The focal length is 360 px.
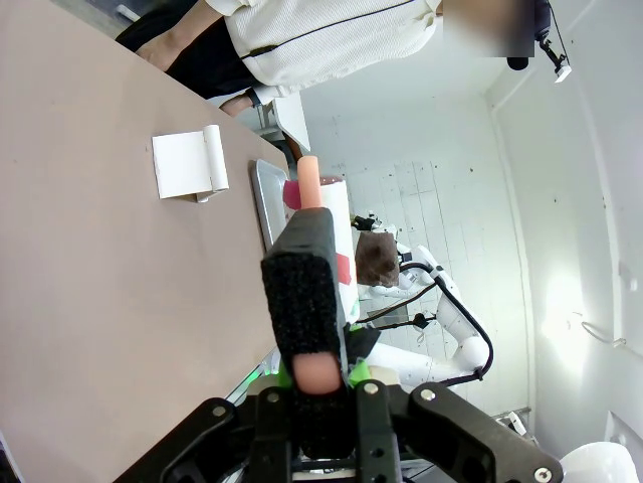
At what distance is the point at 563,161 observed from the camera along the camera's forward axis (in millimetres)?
2369

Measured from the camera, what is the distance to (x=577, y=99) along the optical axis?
1.90m

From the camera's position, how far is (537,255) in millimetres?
3323

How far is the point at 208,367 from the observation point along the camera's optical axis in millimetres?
568

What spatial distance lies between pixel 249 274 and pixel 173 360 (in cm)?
36.6

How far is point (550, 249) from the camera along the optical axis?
2.95 meters

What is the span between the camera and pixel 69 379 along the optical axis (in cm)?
28.9

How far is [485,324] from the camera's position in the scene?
3.90 metres

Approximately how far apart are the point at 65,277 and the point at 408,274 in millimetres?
1116

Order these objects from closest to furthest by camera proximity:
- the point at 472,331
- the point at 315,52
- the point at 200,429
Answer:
the point at 200,429
the point at 315,52
the point at 472,331

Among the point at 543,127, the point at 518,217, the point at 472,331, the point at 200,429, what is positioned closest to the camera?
the point at 200,429

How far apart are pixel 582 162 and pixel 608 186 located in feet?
1.13

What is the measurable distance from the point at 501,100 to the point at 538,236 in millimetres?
1471

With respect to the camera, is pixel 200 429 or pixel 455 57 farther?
pixel 455 57

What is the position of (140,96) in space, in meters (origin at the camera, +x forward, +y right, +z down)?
(0.480, -0.297, -0.258)

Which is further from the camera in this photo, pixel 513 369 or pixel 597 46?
pixel 513 369

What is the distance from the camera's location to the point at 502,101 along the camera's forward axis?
3239mm

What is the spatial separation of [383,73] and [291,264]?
3676 millimetres

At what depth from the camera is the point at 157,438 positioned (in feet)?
1.31

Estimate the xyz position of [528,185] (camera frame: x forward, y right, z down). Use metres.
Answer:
(3.190, 1.995, -0.738)

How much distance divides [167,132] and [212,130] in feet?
0.31

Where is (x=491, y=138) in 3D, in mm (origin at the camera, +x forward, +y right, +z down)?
(3693, 1858, -1381)

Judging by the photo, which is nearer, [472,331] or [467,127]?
[472,331]
